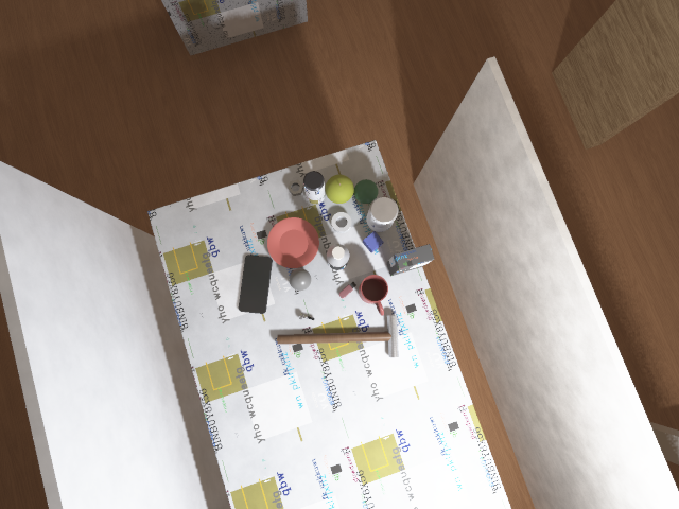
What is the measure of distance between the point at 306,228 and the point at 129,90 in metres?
1.36

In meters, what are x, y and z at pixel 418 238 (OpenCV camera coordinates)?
(0.347, -0.072, 1.945)

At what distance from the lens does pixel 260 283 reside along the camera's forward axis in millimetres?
1201

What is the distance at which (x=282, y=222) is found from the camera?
4.002ft

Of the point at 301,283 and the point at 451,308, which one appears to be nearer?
the point at 301,283

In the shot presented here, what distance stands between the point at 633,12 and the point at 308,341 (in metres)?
1.60

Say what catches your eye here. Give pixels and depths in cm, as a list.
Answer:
- ball (299, 279): 115.3 cm
- bottle (337, 257): 108.8 cm
- hammer (349, 337): 116.7 cm

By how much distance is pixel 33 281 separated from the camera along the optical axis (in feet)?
2.57

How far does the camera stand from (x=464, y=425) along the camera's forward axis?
116.2cm

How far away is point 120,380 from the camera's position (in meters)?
0.97

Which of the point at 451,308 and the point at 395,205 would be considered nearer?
the point at 395,205

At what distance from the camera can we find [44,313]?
0.78 m

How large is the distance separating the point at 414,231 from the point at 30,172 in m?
1.72

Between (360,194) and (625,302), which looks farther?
(625,302)

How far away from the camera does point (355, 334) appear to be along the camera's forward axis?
46.08 inches

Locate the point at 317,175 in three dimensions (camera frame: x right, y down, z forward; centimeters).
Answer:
(-5.5, -20.0, 112.1)

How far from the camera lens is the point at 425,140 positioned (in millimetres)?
2016

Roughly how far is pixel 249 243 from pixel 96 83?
1401 millimetres
